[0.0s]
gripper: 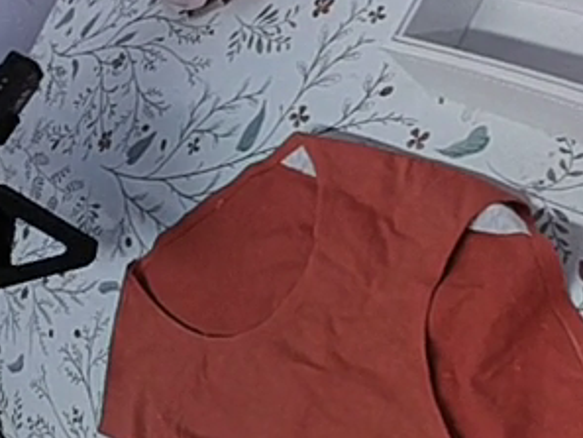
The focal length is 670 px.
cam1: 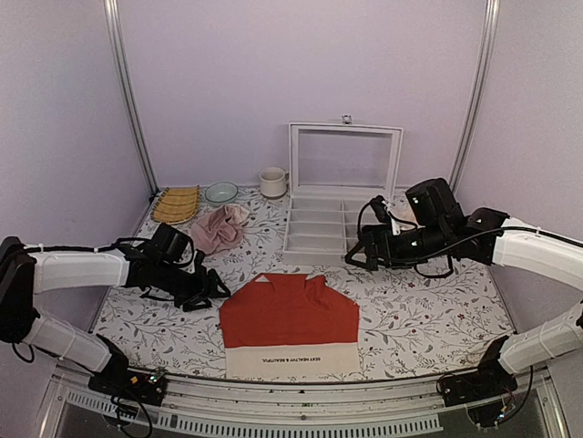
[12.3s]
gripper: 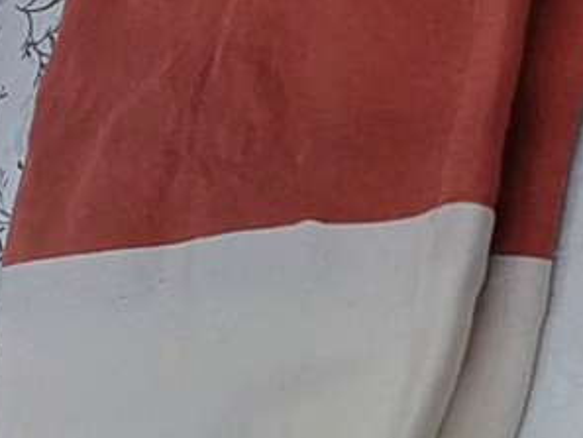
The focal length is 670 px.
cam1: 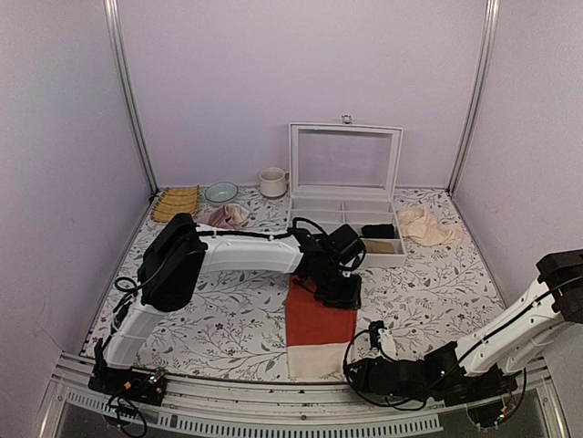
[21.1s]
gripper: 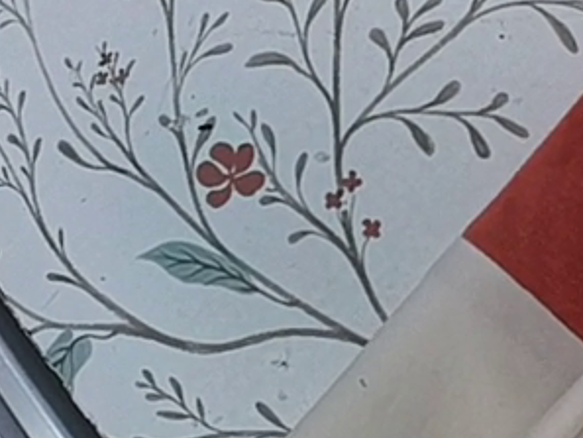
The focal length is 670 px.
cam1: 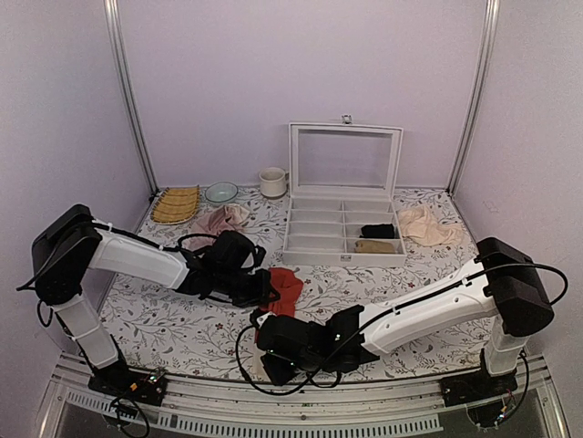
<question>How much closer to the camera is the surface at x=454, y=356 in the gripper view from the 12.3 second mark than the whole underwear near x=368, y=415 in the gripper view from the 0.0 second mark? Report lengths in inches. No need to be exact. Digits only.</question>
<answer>8</answer>
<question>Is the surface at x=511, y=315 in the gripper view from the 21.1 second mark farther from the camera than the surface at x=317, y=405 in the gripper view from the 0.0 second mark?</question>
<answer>No</answer>
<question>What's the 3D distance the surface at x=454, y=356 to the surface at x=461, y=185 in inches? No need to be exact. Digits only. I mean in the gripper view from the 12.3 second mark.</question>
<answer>1</answer>
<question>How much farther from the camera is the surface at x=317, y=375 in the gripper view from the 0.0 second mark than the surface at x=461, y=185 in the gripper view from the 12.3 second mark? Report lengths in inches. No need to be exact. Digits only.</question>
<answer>9</answer>
